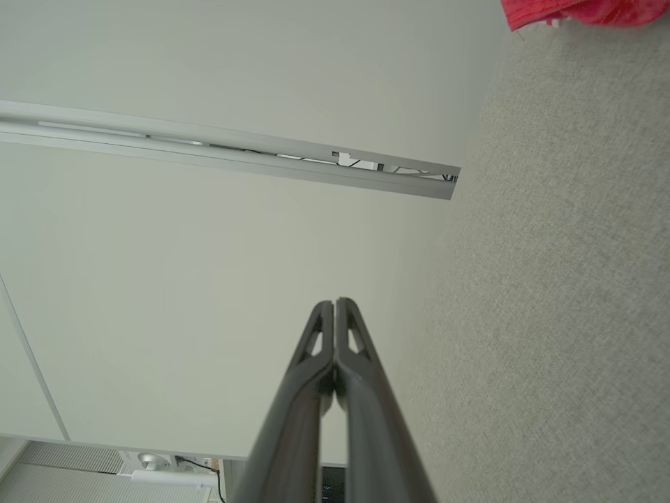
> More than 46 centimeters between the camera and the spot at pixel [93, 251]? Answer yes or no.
Yes
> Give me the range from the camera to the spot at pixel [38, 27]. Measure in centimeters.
Approximately 60.3 centimeters
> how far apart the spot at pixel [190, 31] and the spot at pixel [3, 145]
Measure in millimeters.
Approximately 448 millimeters
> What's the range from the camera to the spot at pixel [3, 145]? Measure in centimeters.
Approximately 67.3 centimeters
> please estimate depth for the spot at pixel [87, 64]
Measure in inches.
Approximately 24.8 inches
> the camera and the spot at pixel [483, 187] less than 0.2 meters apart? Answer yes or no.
No
